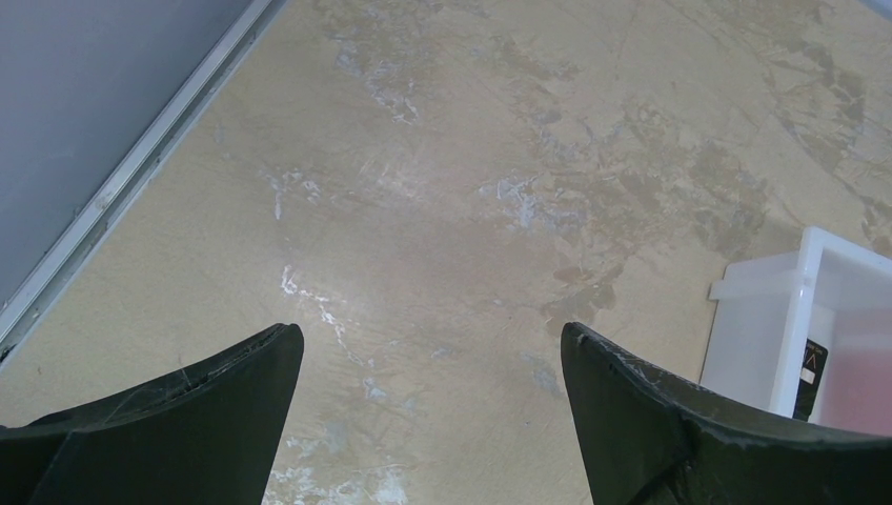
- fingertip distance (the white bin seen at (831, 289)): 12.4 in
